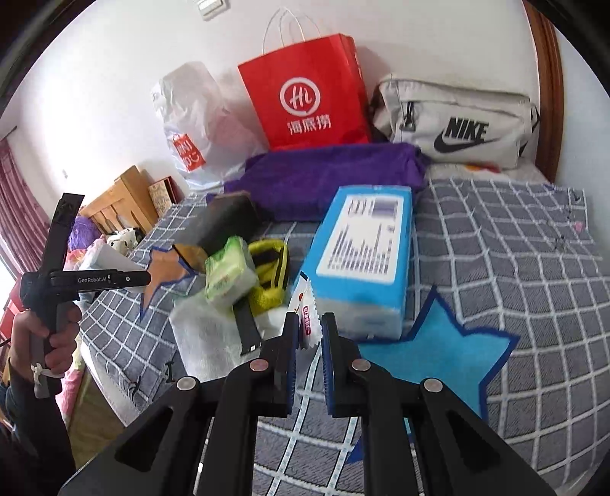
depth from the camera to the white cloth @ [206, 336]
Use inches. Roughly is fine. 8
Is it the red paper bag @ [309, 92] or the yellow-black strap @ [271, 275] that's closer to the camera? yellow-black strap
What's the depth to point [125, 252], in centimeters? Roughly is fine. 90
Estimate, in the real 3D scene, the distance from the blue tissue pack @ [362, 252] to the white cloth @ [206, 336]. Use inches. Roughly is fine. 7
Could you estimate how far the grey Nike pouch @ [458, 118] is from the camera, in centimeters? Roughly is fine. 31
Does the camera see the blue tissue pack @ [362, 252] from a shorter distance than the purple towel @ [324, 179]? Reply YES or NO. YES
